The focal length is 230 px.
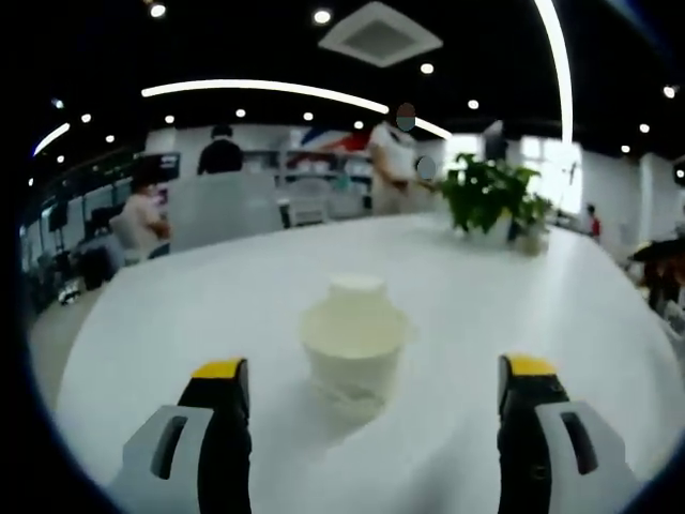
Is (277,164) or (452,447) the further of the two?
(277,164)

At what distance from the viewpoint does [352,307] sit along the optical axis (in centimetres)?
16.5

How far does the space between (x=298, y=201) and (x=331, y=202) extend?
41.3 cm

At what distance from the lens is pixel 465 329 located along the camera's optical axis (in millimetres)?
263

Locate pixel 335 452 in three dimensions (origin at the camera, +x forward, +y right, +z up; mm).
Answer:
(119, -21, -132)

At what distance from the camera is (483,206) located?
22.85 inches

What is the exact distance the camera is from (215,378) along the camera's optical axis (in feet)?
0.244

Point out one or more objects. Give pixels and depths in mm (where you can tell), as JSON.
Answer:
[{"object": "potted plant", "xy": [486, 198], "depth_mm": 562}, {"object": "white table", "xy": [161, 311]}, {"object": "white paper cup", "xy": [352, 346], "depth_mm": 128}]

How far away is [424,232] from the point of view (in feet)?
2.716

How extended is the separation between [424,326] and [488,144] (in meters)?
2.275

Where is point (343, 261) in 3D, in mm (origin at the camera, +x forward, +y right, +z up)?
(502, -49, 4)

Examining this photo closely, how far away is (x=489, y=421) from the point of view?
0.133 metres

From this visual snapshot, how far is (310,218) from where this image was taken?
8.728 feet

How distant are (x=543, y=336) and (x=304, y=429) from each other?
0.986 feet

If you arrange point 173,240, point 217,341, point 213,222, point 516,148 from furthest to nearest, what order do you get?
point 516,148 → point 213,222 → point 173,240 → point 217,341

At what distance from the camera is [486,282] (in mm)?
400

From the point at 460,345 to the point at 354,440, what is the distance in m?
0.161

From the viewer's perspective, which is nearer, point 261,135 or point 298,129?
point 261,135
